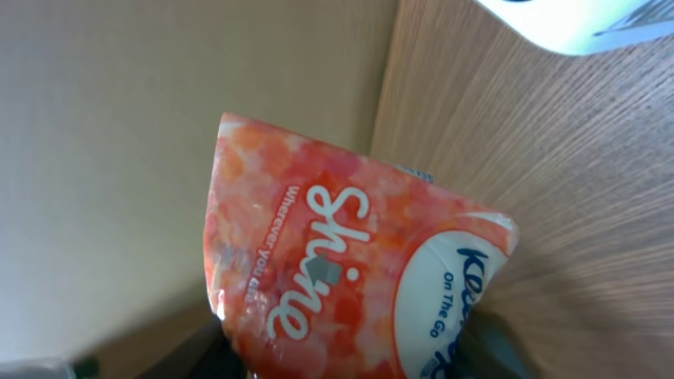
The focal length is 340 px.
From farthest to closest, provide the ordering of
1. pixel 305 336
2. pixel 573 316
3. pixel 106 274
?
pixel 106 274
pixel 573 316
pixel 305 336

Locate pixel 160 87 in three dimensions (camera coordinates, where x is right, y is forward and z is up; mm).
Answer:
(-131, 258, 76)

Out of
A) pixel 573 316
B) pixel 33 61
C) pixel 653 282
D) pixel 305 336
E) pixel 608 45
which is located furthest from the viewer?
pixel 573 316

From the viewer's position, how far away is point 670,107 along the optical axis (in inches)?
5.38

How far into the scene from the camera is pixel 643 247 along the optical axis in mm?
171

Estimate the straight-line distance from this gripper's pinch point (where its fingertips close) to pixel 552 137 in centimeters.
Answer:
17.4

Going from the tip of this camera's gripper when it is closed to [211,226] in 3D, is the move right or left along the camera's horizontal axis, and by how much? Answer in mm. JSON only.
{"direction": "left", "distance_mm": 26}

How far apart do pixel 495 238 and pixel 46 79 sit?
0.868 ft

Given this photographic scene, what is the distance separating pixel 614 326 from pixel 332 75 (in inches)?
11.78

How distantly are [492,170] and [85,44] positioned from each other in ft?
0.934

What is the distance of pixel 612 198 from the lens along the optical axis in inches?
6.94

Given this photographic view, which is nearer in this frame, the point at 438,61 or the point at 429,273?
the point at 429,273

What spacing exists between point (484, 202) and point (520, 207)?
0.138ft

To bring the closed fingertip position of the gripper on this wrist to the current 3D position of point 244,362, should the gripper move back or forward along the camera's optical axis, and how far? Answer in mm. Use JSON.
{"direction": "back", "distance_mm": 28}

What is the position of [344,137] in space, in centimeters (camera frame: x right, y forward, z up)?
(1.5, 47.8, 7.1)

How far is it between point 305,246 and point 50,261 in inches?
19.16

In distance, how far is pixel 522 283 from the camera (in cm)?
28.5

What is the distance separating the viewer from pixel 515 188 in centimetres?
24.5

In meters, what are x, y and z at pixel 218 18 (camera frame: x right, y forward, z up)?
(-0.078, 0.228, 0.114)

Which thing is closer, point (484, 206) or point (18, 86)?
point (484, 206)

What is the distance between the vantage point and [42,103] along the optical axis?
0.222m

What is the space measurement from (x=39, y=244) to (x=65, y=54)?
10.68 inches

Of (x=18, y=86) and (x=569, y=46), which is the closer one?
(x=569, y=46)

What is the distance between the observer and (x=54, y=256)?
40.3 cm

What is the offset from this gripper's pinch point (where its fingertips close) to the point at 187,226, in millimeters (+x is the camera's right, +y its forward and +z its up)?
(-217, 413, -23)

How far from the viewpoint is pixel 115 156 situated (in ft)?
0.986

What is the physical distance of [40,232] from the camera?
350 mm
